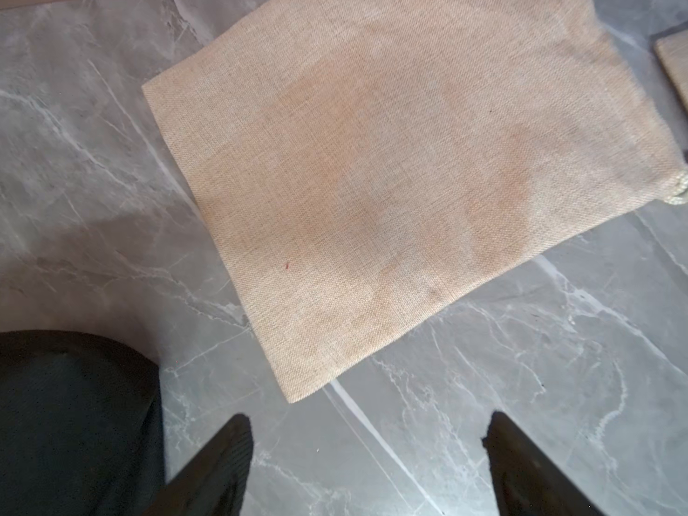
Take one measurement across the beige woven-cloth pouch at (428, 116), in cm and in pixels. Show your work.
Actual size ≈ 24.1 cm
Edges: (213, 236), (597, 23)
Apparent size = sqrt((597 - 213)^2 + (236 - 23)^2) = 439 px
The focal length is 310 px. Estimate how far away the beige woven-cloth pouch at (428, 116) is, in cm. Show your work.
Distance from the camera = focal length * actual size / apparent size = 310 * 24.1 / 439 = 17.0 cm
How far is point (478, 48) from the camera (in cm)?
17.7
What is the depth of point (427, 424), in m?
0.173
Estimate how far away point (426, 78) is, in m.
0.181
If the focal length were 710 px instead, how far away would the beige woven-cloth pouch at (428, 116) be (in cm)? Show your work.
Distance from the camera = focal length * actual size / apparent size = 710 * 24.1 / 439 = 39.0 cm
